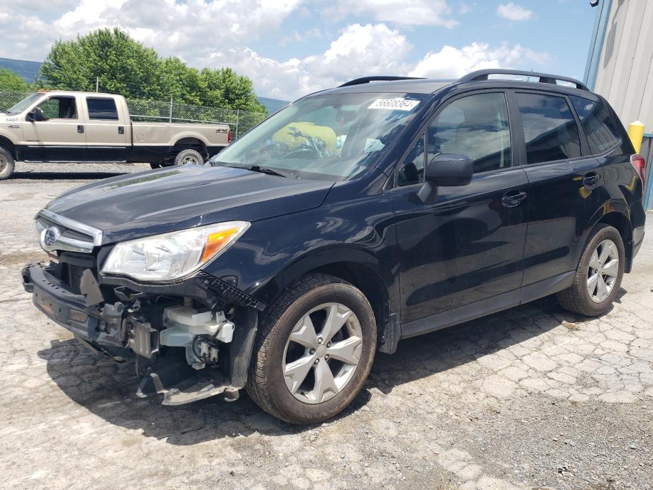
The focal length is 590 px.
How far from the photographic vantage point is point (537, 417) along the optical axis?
131 inches

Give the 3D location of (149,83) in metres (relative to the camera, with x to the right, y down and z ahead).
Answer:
(-22.99, -21.03, 78.53)

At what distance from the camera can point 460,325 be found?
15.7 ft

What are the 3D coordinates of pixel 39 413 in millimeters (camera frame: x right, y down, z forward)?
(-1504, 886, 3180)

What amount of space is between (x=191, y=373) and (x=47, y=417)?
882 mm

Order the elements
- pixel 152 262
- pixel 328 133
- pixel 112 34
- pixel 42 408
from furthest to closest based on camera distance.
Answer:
1. pixel 112 34
2. pixel 328 133
3. pixel 42 408
4. pixel 152 262

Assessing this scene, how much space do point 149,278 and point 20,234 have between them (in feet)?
17.1

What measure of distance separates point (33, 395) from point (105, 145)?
11.5 metres

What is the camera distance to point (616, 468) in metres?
2.83

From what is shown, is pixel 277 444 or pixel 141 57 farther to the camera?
pixel 141 57

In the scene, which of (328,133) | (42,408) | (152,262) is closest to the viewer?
(152,262)

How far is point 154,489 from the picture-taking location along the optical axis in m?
2.58

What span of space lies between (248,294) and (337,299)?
0.52 m

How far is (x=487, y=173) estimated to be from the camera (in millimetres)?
3838

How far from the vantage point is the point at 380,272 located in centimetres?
324

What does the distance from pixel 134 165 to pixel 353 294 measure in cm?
1540

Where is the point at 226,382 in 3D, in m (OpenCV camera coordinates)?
(-0.48, 0.66, 2.86)

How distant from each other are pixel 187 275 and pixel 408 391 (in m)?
1.64

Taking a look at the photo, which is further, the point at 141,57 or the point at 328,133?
the point at 141,57

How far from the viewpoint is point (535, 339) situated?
179 inches

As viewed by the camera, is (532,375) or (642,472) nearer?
(642,472)

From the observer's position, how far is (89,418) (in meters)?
3.15

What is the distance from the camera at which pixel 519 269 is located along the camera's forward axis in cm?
407
